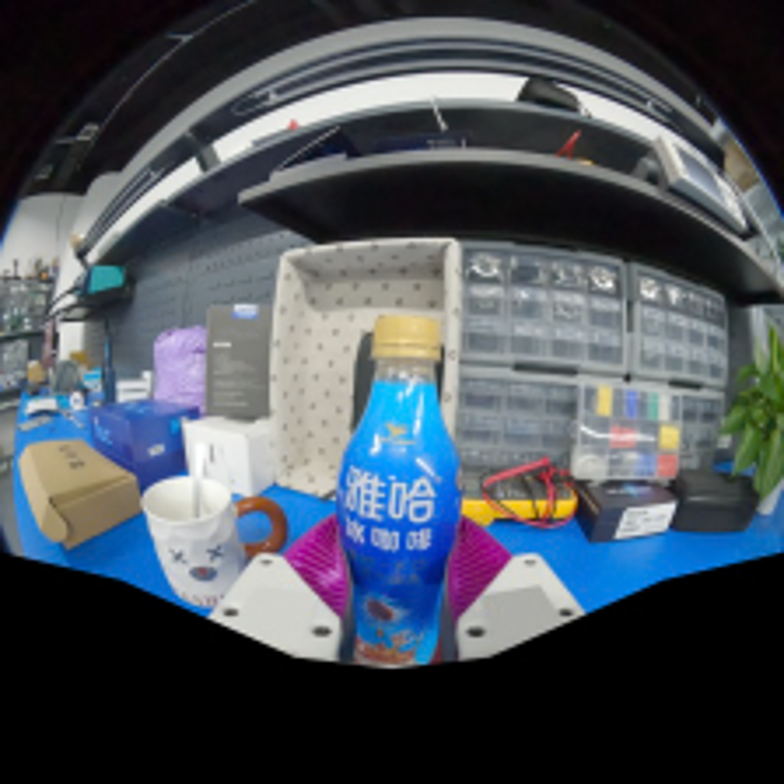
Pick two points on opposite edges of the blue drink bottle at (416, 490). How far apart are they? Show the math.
Actual span ≈ 4.6 cm
Opposite edges: (337, 490), (460, 490)
Span in pixels = 460 - 337 = 123 px
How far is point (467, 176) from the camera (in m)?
0.31
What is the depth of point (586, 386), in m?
0.35
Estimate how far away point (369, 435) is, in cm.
11.0
